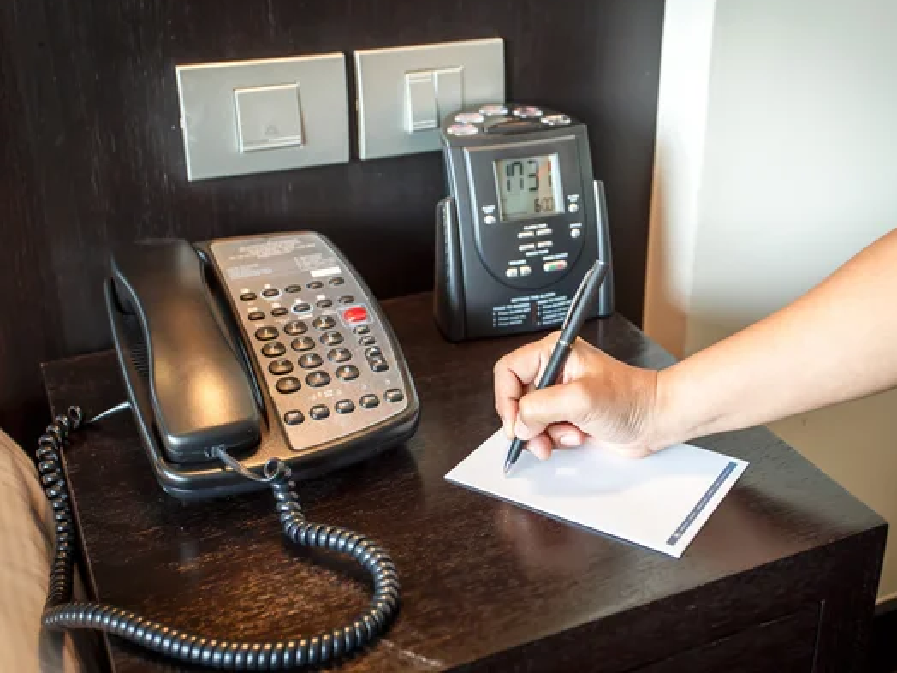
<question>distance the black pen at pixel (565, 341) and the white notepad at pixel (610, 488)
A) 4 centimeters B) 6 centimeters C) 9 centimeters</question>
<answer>C</answer>
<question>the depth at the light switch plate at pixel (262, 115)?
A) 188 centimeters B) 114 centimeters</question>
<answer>B</answer>
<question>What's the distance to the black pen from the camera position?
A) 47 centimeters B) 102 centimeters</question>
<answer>B</answer>
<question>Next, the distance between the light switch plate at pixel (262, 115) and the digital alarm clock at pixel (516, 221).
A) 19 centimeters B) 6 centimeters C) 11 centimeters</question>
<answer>A</answer>
